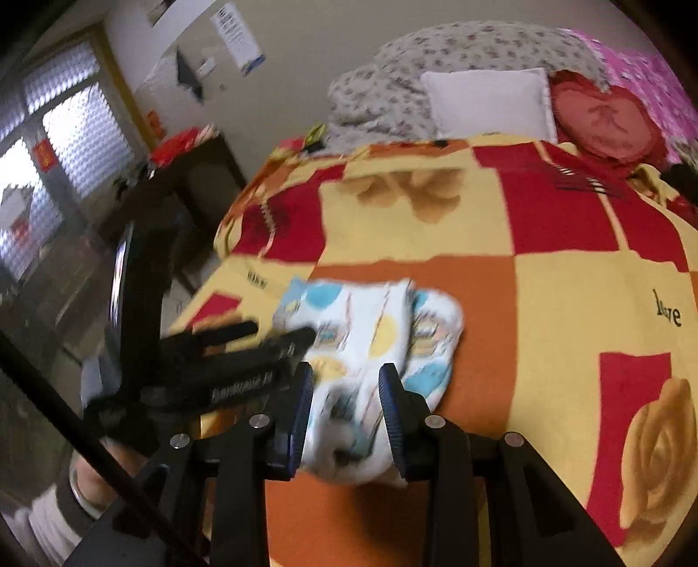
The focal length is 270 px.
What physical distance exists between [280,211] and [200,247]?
2059 millimetres

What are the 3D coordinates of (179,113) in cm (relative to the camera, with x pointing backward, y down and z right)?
(-133.8, -138.6, -121.6)

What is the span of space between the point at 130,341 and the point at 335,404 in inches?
4.45

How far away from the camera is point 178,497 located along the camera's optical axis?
1.70 inches

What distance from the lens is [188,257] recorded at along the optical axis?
1980 millimetres

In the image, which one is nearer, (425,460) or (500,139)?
(425,460)

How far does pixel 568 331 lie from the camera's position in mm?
167

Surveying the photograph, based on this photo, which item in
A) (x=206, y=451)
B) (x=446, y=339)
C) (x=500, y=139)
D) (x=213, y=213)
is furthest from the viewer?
(x=213, y=213)

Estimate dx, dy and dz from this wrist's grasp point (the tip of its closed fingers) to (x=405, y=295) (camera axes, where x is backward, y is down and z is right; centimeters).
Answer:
(-4.1, -4.0, 3.8)

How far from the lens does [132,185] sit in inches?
40.83

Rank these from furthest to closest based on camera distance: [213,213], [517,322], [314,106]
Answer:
1. [213,213]
2. [314,106]
3. [517,322]

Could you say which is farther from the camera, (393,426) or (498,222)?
(498,222)

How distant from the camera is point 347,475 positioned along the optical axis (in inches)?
4.77

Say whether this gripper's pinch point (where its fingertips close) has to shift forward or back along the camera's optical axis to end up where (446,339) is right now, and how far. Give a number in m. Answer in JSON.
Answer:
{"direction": "forward", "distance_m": 0.032}

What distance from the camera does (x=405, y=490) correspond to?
0.482ft

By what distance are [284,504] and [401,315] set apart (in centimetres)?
17.3

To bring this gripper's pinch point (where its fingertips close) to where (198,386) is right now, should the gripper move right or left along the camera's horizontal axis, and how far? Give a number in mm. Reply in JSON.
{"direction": "left", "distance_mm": 69}

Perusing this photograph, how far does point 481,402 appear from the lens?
0.169 m

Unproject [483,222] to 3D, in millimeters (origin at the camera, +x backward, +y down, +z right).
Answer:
(-254, -85, 151)

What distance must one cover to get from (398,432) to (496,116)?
79.5 cm

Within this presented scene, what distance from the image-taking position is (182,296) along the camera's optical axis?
1635 mm

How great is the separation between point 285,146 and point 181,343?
4.343ft

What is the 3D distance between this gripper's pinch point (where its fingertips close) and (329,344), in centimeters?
5.0

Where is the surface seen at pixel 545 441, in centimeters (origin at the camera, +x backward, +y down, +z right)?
(-12.8, 9.8, 14.0)

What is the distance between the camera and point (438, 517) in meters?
0.042

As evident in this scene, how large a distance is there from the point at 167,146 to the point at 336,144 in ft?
4.282

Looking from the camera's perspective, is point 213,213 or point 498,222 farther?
point 213,213
